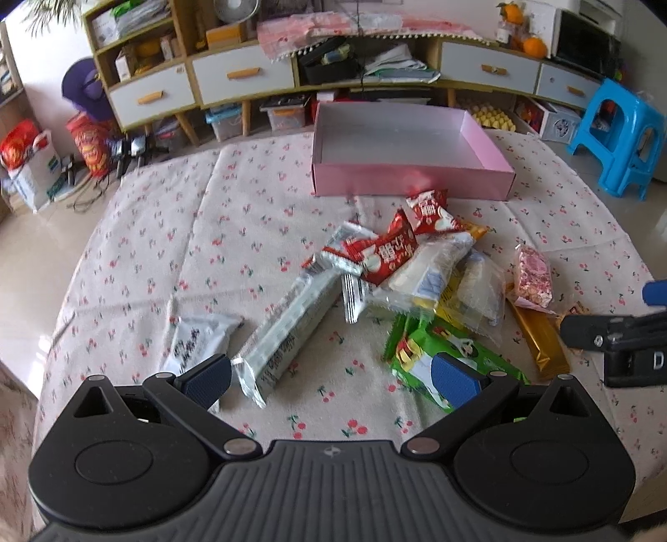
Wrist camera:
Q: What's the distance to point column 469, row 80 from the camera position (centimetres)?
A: 94.0 centimetres, roughly.
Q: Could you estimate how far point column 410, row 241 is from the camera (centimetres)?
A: 27.6 centimetres from the camera.
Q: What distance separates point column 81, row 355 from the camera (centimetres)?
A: Point column 81, row 355 sits about 24.9 centimetres away.
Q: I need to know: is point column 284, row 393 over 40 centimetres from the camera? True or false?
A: false
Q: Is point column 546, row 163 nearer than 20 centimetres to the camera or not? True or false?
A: false
